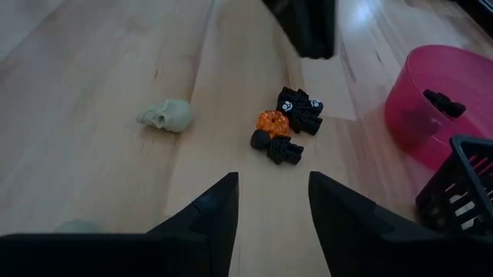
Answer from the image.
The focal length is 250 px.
Prompt: up or down, gripper frame, gripper line to the pink bowl at pixel (444, 69), how far
[millimetres]
Response: 37 millimetres up

Prompt: Approach-axis distance from fingertips to the pink bowl at pixel (444, 69), please. [millimetres]
Response: 135 millimetres

Prompt: what sideways move puts the gripper in line with the pink bowl at pixel (444, 69), in millimetres?
Response: 164 millimetres right

